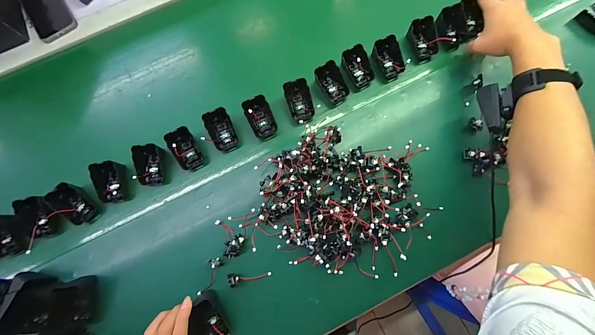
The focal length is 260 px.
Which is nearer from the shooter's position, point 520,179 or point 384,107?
point 520,179

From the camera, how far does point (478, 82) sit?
461mm

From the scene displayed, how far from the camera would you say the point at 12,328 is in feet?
1.286

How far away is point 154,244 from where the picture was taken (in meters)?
0.437

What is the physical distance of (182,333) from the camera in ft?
1.162

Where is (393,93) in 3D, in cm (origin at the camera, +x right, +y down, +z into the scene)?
(17.8, -13.7, 47.6)

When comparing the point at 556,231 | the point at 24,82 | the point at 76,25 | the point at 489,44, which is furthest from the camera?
the point at 24,82

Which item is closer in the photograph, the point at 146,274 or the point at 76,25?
the point at 146,274

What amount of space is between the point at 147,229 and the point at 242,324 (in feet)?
0.728

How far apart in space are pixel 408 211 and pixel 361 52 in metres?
0.290

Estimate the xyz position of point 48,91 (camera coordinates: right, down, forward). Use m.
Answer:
(-0.657, -0.201, 0.677)

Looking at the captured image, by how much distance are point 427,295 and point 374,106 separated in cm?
77.9

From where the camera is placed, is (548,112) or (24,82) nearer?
(548,112)

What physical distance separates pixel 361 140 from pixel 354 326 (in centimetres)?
39.5

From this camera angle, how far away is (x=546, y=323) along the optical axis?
20.6 cm

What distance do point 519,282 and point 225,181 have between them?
399 mm

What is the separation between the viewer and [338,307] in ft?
1.324

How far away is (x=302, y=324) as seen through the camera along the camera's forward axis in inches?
15.98

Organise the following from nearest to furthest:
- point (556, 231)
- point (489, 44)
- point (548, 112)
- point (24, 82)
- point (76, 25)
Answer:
1. point (556, 231)
2. point (548, 112)
3. point (489, 44)
4. point (76, 25)
5. point (24, 82)

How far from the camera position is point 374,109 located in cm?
47.0

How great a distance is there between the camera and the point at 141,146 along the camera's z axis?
43.1 cm

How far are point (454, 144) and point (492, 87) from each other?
0.331 feet

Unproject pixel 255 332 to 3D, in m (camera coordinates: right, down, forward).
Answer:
(-0.067, 0.262, 0.407)
